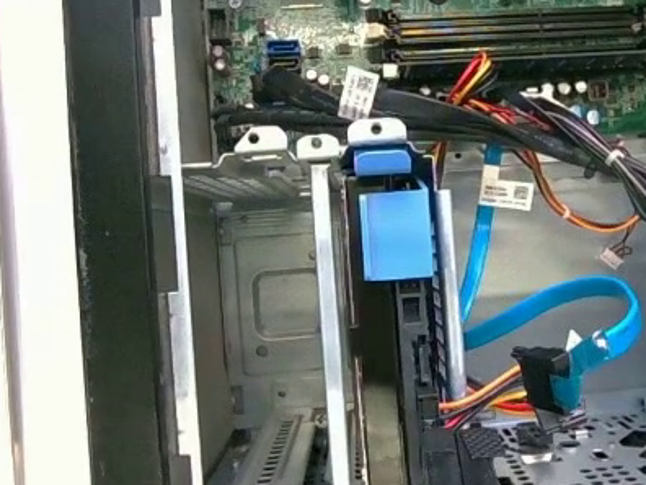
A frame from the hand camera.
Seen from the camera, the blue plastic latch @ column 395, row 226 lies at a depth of 19.3 cm.
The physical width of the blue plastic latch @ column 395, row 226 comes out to 2.1 cm.
